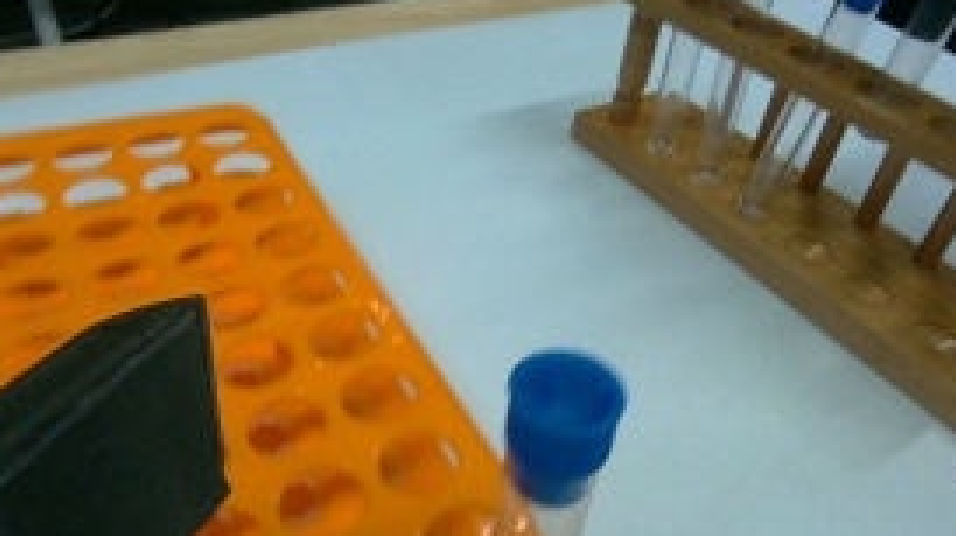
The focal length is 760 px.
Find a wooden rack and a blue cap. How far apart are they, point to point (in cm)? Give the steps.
Wooden rack: at (866, 278), depth: about 30.2 cm
Blue cap: at (565, 394), depth: about 10.7 cm
Gap in the image plane: about 13.4 cm
Depth gap = 30.2 - 10.7 = 19.5 cm
Straight-line distance = sqrt(gap in the image plane^2 + depth gap^2) = sqrt(13.4^2 + 19.5^2) = 23.7 cm
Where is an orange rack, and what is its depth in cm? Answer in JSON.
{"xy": [19, 236], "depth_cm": 21.3}
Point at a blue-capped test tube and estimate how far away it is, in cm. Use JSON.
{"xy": [681, 68], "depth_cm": 33.3}
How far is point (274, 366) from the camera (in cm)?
19.1
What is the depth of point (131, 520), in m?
0.07
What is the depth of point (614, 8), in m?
0.54
